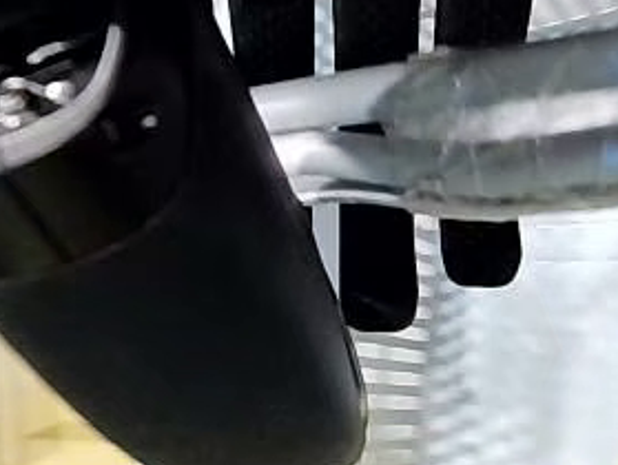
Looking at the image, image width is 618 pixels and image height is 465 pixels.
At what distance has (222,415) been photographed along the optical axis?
8.0 cm

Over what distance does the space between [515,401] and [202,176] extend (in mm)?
326

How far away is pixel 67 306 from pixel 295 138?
4.6cm

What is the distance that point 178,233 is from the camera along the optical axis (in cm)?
6.3

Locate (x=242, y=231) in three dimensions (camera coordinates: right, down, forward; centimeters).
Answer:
(-0.7, 0.0, 6.8)

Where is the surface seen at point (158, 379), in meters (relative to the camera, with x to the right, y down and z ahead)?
(-0.017, 0.016, 0.074)

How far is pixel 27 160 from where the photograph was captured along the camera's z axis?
5.5 centimetres

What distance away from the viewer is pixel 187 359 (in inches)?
2.88

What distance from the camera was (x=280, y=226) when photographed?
0.072 meters

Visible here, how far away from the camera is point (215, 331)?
0.236ft

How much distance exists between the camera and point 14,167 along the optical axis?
5.5 centimetres

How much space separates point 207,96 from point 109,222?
0.015 m

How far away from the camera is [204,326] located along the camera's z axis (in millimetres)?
71

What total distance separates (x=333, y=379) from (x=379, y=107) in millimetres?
36

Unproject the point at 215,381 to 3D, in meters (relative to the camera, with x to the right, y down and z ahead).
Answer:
(-0.011, 0.017, 0.077)

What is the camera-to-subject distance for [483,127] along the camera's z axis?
8.2 cm

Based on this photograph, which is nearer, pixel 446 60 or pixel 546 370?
pixel 446 60
